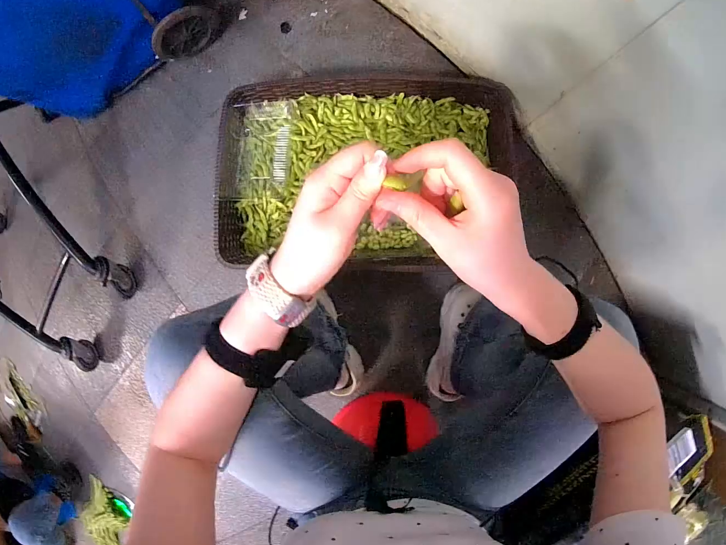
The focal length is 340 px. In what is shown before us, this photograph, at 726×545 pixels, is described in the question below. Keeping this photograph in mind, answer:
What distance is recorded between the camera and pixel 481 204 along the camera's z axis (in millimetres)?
180

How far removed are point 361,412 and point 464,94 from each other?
0.763m

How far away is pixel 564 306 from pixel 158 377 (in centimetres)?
36.5

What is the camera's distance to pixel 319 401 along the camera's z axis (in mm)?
778

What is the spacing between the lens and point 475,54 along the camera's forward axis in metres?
0.622

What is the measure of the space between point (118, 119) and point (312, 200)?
96.4 cm

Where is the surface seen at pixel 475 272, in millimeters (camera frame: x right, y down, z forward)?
(72, 0, 209)

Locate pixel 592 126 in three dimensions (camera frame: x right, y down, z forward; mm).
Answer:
(454, -285, 507)

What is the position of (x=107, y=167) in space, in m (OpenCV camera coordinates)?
(-0.752, -0.308, 0.754)

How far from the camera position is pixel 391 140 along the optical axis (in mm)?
687

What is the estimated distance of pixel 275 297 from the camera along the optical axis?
22.9cm

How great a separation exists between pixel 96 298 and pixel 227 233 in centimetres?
56.4

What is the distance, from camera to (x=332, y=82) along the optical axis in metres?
0.654

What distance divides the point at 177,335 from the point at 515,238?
308 millimetres

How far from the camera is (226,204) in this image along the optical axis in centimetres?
66.6

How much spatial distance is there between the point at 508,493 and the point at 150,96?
1.220 m

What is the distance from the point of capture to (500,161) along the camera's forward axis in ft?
2.380

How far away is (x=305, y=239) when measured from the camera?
211 mm
